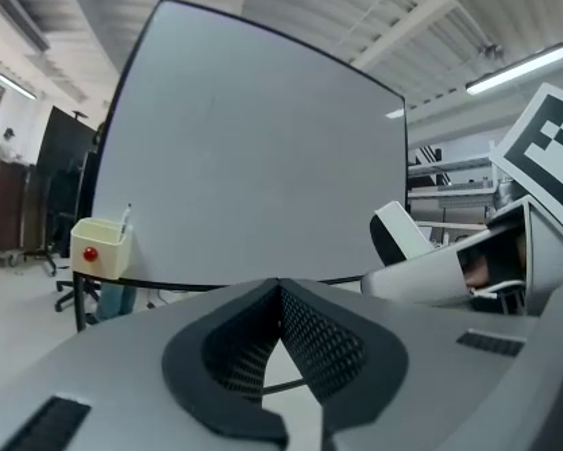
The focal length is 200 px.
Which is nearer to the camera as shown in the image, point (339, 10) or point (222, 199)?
point (222, 199)

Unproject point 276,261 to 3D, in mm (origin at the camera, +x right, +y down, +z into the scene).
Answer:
(-17, 111, 640)

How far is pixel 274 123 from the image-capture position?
57.7cm

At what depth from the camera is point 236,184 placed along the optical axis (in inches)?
21.97

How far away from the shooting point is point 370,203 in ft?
2.558

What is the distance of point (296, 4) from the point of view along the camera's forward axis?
1.266m

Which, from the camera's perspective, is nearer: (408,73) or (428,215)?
(408,73)

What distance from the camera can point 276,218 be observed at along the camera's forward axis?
0.621 meters

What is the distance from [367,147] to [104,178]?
0.898m

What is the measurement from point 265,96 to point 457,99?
3.490 m

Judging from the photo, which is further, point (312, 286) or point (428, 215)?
point (428, 215)

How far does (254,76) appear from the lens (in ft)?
1.727

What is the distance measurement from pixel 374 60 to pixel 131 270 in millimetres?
2880

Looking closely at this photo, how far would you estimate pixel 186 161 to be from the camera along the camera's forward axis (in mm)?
494

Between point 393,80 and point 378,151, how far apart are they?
2.633 m

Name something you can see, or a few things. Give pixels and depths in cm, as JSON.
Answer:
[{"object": "whiteboard", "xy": [245, 158], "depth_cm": 55.7}]

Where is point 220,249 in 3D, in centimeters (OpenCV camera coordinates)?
(-16.8, 6.9, 56.5)

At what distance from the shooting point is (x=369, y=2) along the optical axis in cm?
111.8
